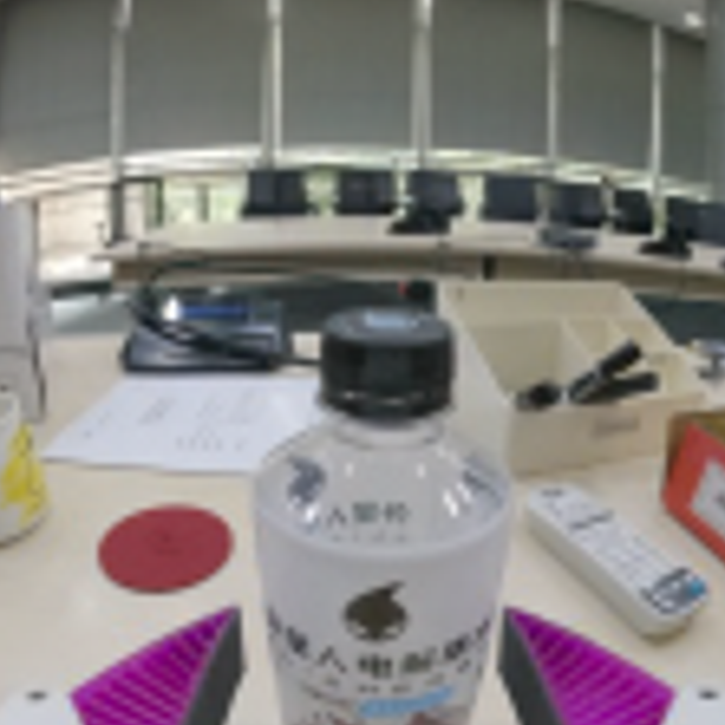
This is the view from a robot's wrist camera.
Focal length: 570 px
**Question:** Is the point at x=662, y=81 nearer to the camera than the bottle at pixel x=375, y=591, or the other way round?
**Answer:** The bottle at pixel x=375, y=591.

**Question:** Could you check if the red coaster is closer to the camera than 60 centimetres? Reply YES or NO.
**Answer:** YES.

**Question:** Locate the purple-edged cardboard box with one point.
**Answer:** The camera can't see the purple-edged cardboard box from here.

